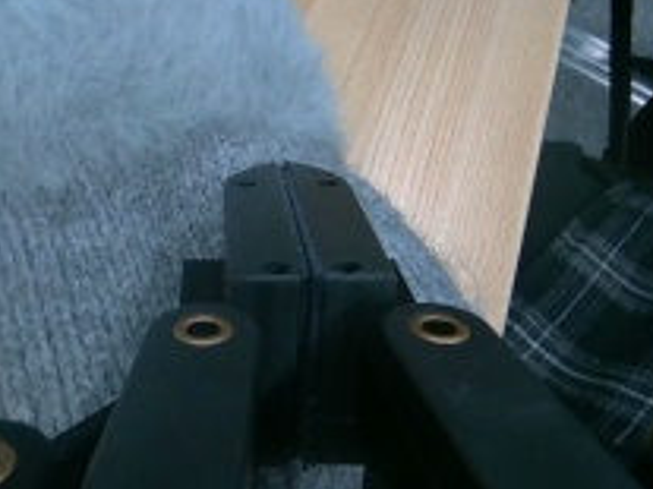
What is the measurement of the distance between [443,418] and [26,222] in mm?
92

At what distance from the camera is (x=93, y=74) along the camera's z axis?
15.3 centimetres

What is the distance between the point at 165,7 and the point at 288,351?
11.5 centimetres

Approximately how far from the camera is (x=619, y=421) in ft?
0.902

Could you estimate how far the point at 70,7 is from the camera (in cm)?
15.8

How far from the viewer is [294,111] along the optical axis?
0.183 meters

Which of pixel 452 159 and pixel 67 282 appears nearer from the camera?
pixel 67 282

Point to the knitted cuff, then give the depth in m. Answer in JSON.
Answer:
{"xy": [36, 285], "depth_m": 0.117}

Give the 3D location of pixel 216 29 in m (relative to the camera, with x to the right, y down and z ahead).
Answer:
(-0.029, -0.055, 0.174)

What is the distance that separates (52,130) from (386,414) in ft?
0.324

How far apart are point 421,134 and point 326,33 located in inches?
1.65

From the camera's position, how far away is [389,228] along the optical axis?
164 mm

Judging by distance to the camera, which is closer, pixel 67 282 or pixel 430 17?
pixel 67 282

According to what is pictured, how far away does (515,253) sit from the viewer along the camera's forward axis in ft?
0.658

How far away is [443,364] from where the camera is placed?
7.3cm

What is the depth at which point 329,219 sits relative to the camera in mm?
105

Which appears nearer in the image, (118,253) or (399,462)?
(399,462)

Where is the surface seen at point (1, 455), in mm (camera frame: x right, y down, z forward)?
(-29, 19, 59)
